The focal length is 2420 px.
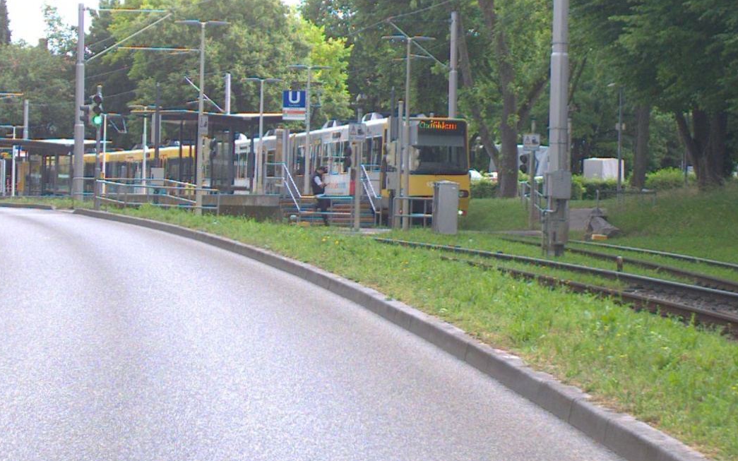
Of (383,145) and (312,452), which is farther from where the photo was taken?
(383,145)

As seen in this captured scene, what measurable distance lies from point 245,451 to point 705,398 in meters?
2.49

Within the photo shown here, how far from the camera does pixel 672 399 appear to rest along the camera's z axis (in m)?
13.0

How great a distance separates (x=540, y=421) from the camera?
44.2ft

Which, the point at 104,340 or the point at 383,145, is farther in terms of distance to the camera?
the point at 383,145

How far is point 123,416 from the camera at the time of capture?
1384 centimetres

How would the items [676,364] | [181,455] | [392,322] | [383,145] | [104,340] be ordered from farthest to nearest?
[383,145]
[392,322]
[104,340]
[676,364]
[181,455]

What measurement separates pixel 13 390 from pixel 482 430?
3.59 metres

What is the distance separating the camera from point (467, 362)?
17235mm

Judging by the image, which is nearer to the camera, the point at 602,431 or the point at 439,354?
the point at 602,431

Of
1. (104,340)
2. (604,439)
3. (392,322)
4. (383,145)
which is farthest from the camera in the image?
(383,145)

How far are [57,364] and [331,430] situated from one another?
14.4ft

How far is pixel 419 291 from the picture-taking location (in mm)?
23307

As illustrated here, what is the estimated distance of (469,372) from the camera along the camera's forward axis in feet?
53.9

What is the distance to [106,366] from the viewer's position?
664 inches

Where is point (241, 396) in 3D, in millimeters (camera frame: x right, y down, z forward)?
(-781, 1017, 14902)

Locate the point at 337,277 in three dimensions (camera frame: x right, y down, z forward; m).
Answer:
(-0.36, 0.53, 27.37)

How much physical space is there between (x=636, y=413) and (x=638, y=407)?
28cm

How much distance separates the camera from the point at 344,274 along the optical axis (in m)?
26.8

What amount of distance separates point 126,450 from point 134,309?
10939 mm

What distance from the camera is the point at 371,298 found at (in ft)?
79.8

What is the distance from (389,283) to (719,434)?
44.2 feet

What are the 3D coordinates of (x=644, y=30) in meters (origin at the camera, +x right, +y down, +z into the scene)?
(7.46, -5.40, 65.88)
